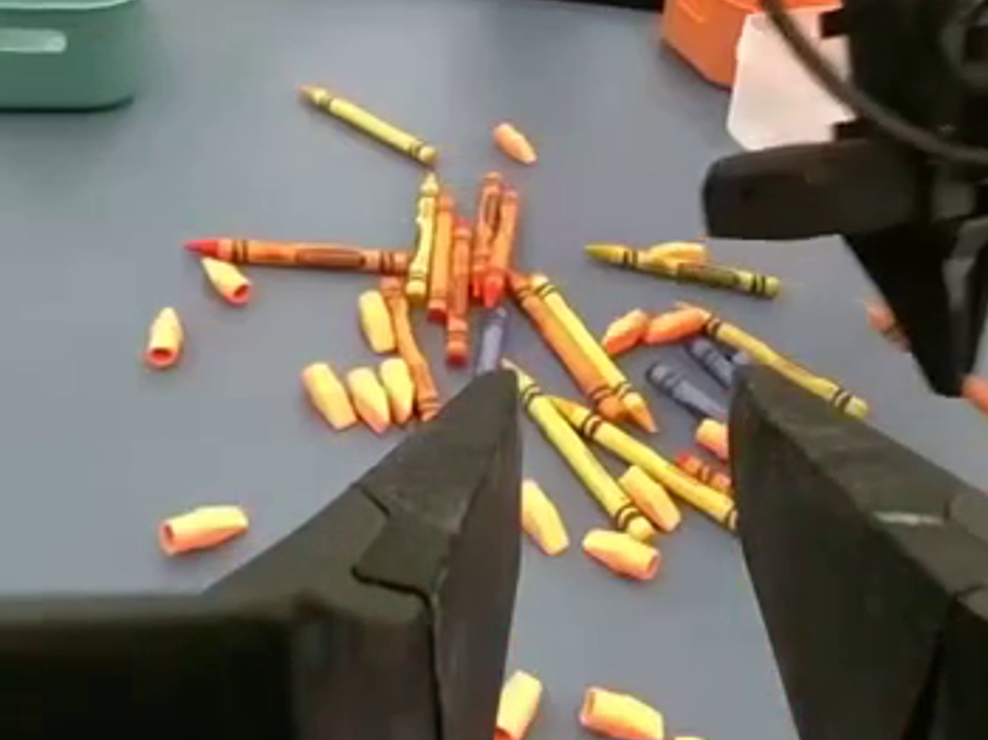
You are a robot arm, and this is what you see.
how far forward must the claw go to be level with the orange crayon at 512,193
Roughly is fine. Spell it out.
Thirteen inches.
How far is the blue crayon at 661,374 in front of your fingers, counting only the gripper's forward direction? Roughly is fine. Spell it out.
Nine inches.
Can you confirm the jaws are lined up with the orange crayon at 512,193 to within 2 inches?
No.
